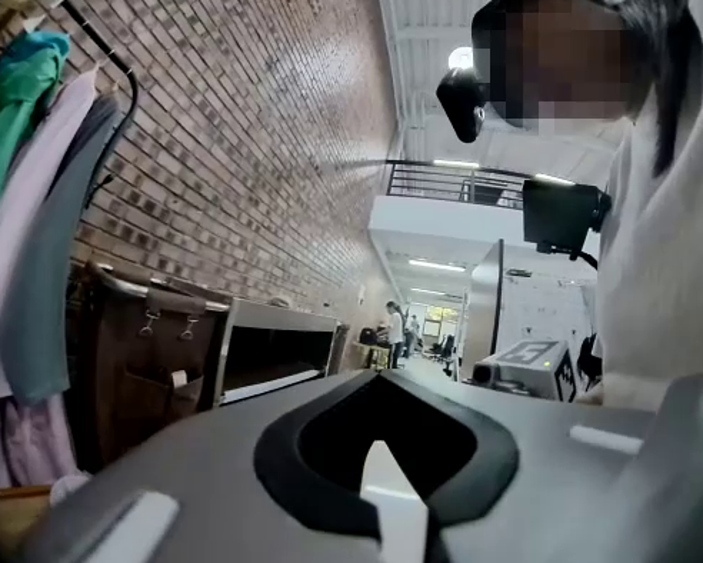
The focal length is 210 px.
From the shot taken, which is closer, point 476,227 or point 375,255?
point 476,227

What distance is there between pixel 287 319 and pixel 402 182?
351.7cm

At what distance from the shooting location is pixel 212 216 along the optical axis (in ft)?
2.997

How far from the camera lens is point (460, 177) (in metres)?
3.242

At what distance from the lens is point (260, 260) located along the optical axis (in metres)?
1.309

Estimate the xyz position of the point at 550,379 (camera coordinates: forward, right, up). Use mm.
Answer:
(125, 156, -83)

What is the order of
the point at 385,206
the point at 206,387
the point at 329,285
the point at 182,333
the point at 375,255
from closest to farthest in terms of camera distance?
the point at 182,333 < the point at 206,387 < the point at 329,285 < the point at 385,206 < the point at 375,255

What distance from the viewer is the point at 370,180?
3018 mm

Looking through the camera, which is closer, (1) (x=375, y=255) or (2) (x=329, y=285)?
(2) (x=329, y=285)

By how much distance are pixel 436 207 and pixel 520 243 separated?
1352 mm

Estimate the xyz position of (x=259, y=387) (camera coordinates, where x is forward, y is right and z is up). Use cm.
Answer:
(74.0, -34.2, -39.4)

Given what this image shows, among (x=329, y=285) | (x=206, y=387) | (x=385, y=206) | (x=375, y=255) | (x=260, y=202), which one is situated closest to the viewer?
(x=206, y=387)

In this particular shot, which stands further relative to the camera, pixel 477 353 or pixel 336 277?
pixel 336 277

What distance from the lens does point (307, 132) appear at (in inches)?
55.49

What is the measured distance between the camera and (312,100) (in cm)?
132.4

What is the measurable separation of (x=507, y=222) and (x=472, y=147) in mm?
2539

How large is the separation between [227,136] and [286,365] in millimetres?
1184

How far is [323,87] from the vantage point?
54.89 inches

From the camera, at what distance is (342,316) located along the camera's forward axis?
2.960 meters

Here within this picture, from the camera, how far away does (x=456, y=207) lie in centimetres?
287.9

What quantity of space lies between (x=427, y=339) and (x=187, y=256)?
18.547 feet

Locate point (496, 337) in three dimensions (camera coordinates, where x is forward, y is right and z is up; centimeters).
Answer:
(119.4, 91.8, -38.0)

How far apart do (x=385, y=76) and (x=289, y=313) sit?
401.8 centimetres
